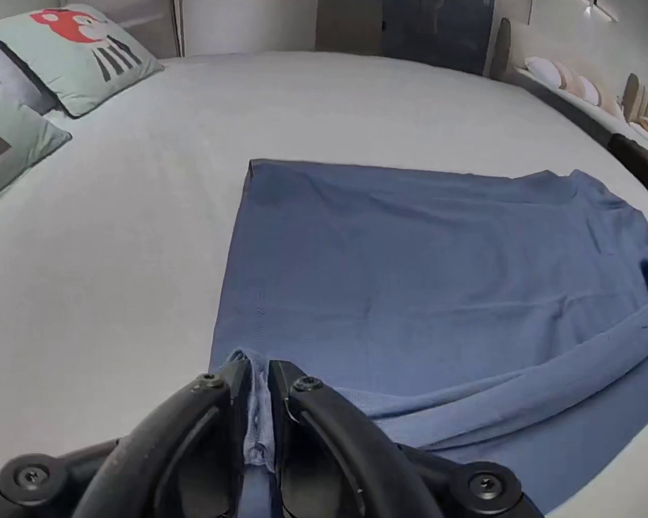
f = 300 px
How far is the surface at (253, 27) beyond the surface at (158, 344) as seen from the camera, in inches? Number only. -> 66.6
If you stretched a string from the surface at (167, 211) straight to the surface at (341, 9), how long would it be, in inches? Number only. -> 67.8
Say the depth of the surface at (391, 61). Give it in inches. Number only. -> 34.1
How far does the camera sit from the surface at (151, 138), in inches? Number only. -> 14.0
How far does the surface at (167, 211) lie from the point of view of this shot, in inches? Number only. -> 9.8
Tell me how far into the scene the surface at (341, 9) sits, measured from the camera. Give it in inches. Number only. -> 50.6
